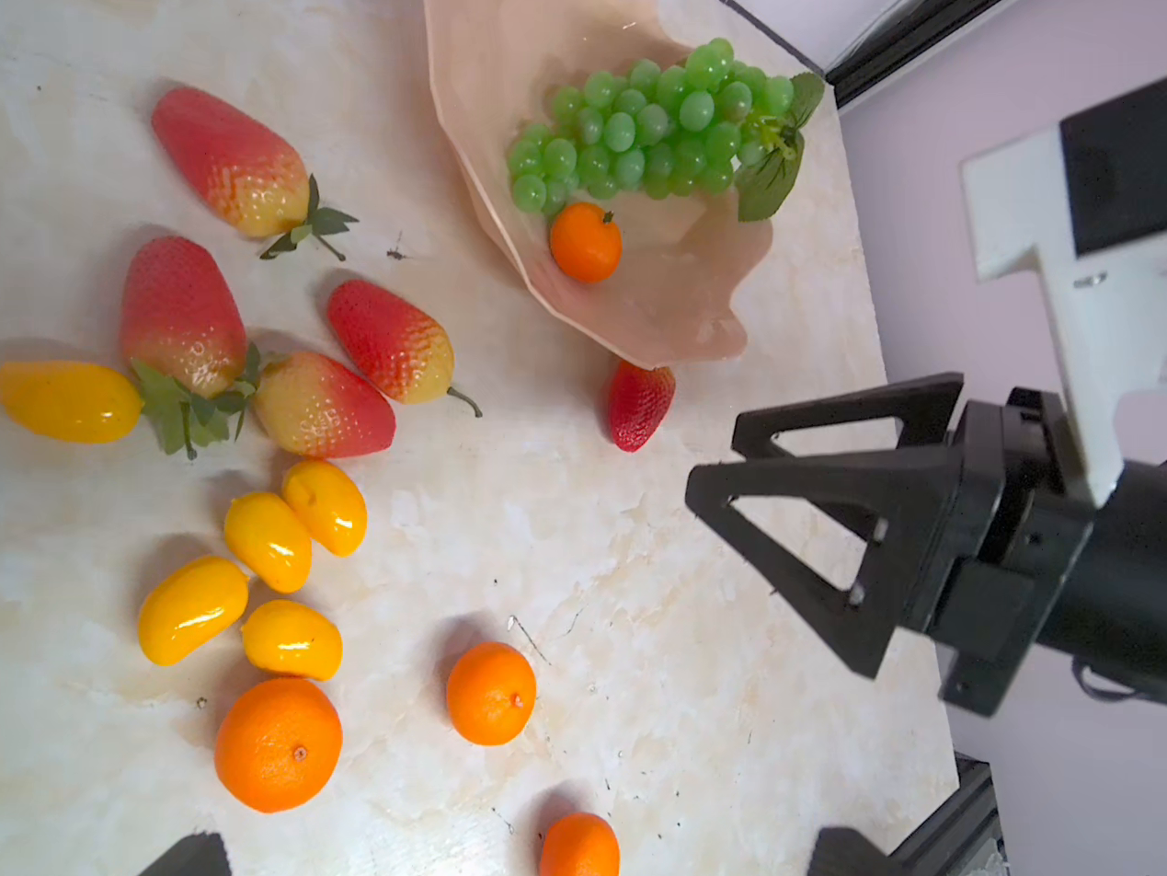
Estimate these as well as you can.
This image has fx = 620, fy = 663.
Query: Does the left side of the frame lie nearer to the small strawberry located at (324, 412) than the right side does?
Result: yes
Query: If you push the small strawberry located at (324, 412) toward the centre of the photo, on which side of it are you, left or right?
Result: left
